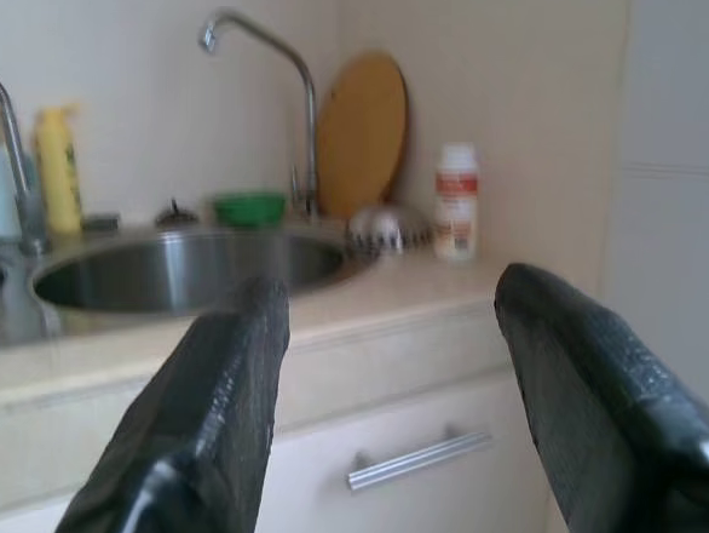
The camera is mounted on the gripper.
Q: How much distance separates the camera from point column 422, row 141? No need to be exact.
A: ~706 millimeters.
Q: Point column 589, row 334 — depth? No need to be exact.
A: ~69 millimeters.
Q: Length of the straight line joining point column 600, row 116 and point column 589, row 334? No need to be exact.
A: ~439 millimeters.
